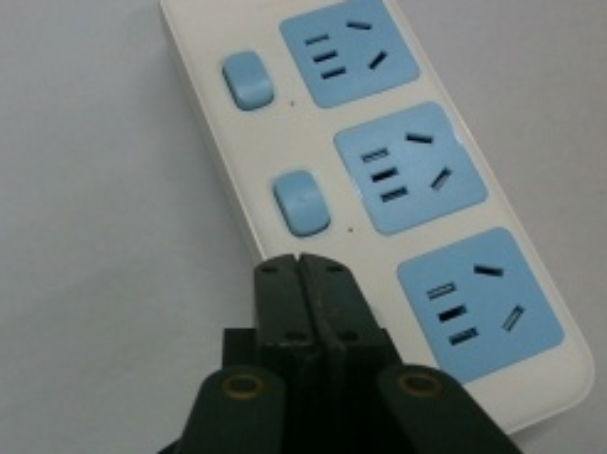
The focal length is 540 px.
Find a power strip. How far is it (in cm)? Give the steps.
Position in the image: (361, 183)
Edge pixels: (254, 253), (467, 134)
Span in pixels = √((467 - 254)² + (253 - 134)²) = 244 px
Real span ≈ 7.0 cm
Distance = focal length × real span / span in pixels = 540 × 7.0 / 244 = 15.5 cm
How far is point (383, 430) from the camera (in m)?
0.07
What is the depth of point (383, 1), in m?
0.17
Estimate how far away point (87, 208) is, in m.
0.18
